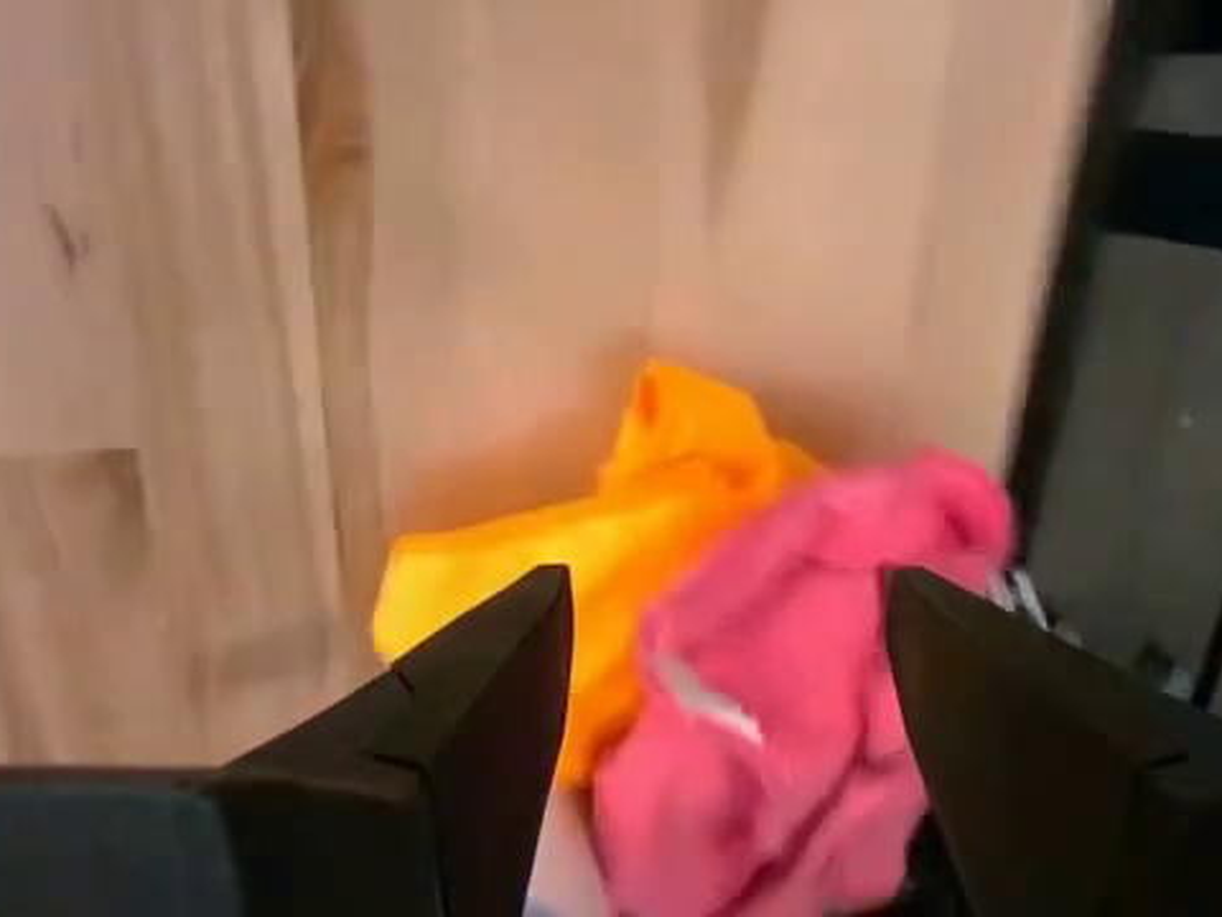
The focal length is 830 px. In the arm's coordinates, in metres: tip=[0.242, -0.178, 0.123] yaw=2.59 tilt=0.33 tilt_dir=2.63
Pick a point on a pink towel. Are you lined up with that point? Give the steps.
Pink towel: at (800, 689)
Spot straight below the gripper: (545, 380)
Offset right in the image ≈ 0.051 m
Offset up in the image ≈ -0.072 m
Image right, in the arm's axes = (cos(yaw), sin(yaw)) = (cos(2.59), sin(2.59)) = (-0.852, 0.524)
Image up, in the arm's axes = (-sin(yaw), cos(yaw)) = (-0.524, -0.852)
Move = offset right × image right + offset up × image up = 0.051 × (-0.852, 0.524) + (-0.072) × (-0.524, -0.852) = (-0.006, 0.088) m
Target = tip + move = (0.242, -0.178) + (-0.006, 0.088) = (0.236, -0.090) m
Distance to move = √((-0.006)² + 0.088²) = 0.088 m
Lined up (within 0.02 m)? 0.088 ≥ 0.02, so no
